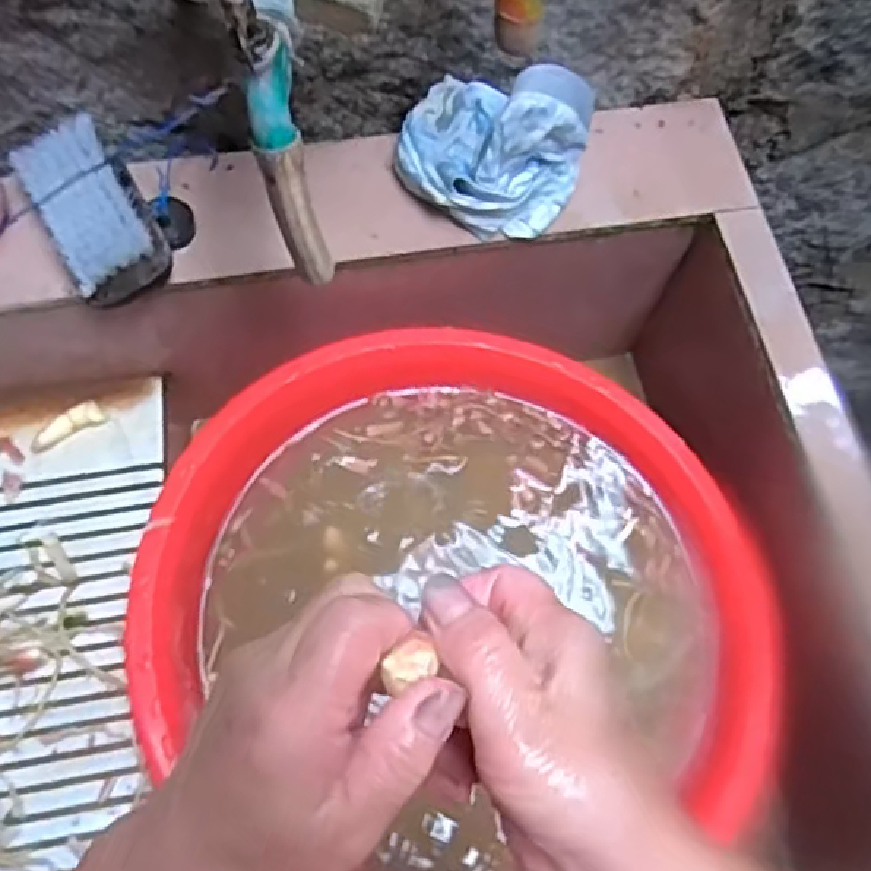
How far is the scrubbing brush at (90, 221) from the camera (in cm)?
52.7
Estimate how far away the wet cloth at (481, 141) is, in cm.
55.2
